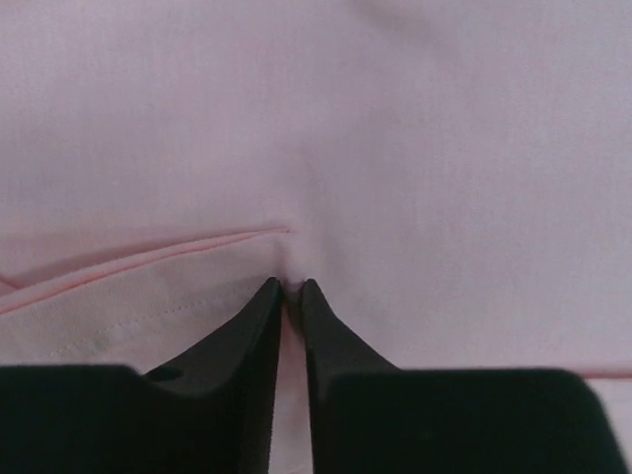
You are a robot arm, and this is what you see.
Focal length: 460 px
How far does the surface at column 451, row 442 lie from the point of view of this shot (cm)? 3.0
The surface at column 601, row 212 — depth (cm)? 17.0
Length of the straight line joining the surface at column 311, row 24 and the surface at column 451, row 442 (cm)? 13.4
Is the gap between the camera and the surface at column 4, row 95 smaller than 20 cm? Yes.
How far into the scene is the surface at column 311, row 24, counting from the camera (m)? 0.138
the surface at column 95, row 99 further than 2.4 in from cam Yes.
